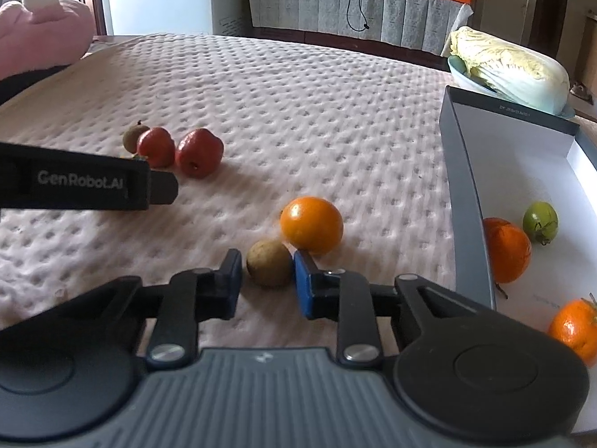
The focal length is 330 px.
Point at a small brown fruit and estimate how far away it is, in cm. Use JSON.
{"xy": [269, 263], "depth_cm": 14.8}
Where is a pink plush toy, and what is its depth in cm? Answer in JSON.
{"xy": [15, 32], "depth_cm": 36.3}
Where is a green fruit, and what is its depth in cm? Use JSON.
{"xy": [540, 217], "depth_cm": 16.0}
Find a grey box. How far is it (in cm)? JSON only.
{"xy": [466, 215], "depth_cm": 16.4}
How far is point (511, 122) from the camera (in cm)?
26.9
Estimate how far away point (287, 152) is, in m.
0.265
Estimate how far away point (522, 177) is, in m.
0.229
